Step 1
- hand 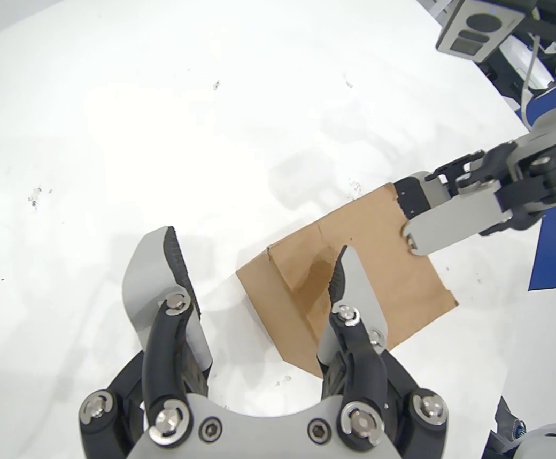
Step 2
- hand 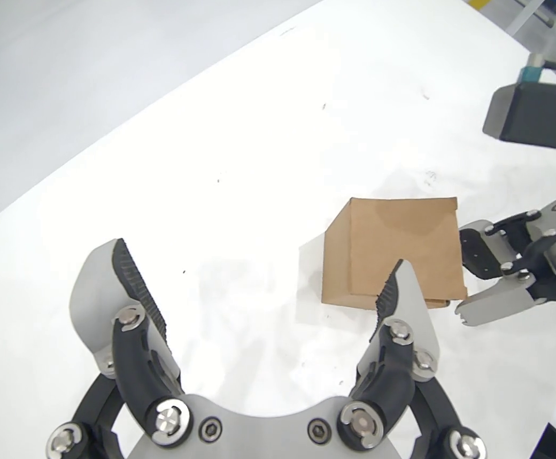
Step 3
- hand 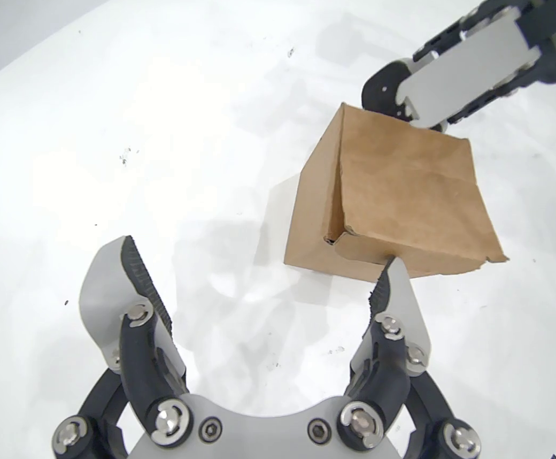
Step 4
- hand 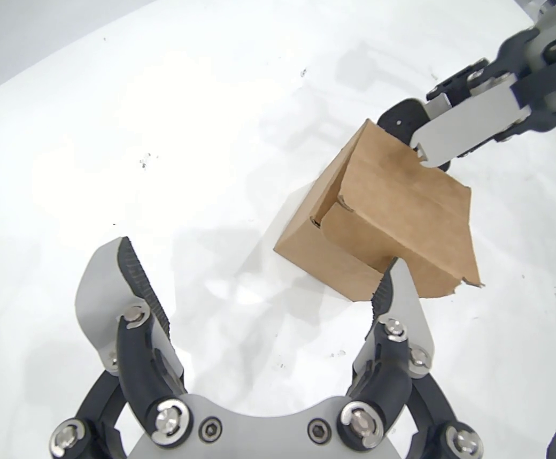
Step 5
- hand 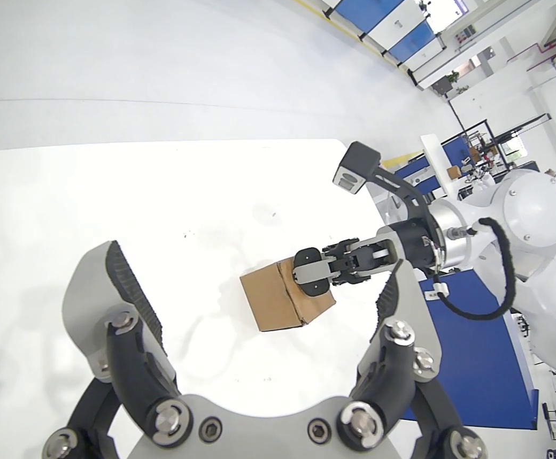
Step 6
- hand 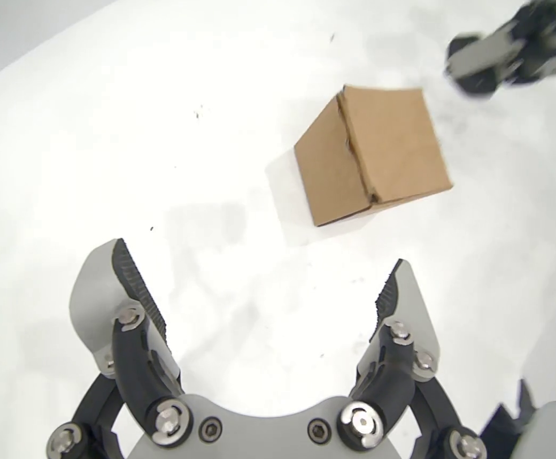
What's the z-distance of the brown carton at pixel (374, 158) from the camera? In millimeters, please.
176 millimeters
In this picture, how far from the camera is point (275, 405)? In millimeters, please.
209 millimeters
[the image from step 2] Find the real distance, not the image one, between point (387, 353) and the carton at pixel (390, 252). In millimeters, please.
140 millimeters
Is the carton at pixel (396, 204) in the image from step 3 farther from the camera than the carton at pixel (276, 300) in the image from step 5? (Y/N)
N
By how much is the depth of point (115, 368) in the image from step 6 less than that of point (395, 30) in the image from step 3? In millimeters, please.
218 millimeters
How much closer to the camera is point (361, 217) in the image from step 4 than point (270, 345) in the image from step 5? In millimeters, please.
226 millimeters
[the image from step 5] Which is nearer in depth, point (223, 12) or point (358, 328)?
point (358, 328)
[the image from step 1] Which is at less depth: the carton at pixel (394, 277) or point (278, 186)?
the carton at pixel (394, 277)
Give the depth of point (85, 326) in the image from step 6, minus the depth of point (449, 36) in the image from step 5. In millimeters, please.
-5484 millimeters
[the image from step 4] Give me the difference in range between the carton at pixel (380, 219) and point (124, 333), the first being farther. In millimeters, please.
53 millimeters
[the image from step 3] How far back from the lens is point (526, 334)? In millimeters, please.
225 millimeters
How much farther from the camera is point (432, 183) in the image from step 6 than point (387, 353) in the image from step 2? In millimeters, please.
112 millimeters
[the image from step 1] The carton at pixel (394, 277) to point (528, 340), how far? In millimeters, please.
2124 millimeters
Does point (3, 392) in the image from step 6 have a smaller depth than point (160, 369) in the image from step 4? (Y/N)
N
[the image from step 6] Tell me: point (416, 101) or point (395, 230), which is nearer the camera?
point (416, 101)
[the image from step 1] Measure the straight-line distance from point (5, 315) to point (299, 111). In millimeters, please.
289 millimeters
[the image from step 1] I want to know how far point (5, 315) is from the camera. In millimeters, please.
133 millimeters
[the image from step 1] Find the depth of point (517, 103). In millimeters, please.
1911 millimeters
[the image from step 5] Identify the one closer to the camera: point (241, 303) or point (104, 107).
point (241, 303)
